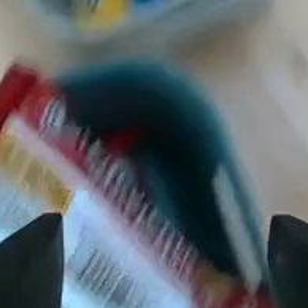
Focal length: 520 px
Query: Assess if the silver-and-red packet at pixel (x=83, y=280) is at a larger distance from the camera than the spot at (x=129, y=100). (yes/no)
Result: No
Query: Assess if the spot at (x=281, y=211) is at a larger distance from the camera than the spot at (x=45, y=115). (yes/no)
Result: Yes
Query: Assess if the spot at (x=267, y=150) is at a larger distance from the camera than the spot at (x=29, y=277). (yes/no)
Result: Yes
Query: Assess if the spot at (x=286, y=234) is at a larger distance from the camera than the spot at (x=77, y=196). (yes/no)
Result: No
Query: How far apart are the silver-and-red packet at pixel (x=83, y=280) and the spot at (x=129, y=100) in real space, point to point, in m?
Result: 0.080 meters
